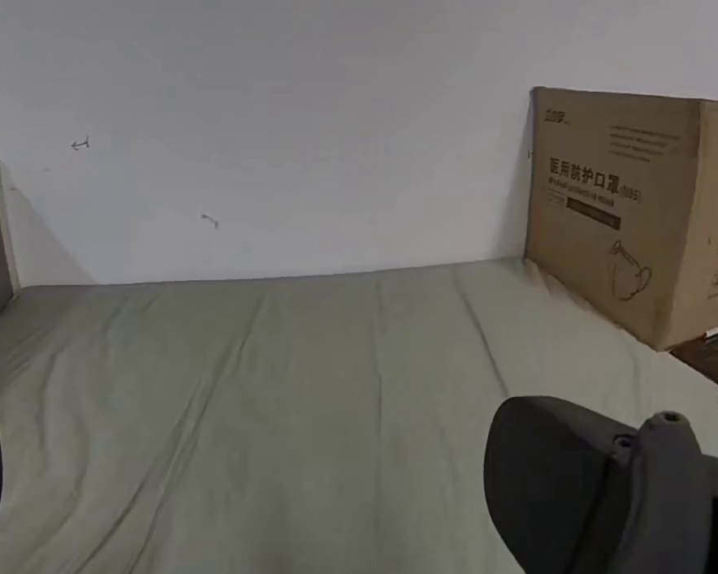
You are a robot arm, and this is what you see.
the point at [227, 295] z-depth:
111.3 centimeters
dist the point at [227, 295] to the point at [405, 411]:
57.8 centimeters
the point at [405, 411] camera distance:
73.5 centimeters
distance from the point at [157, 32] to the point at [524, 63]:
100.3 centimeters
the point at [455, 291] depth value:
115.9 centimeters
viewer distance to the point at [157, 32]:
91.5 centimeters
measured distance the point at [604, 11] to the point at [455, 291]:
98.7 centimeters
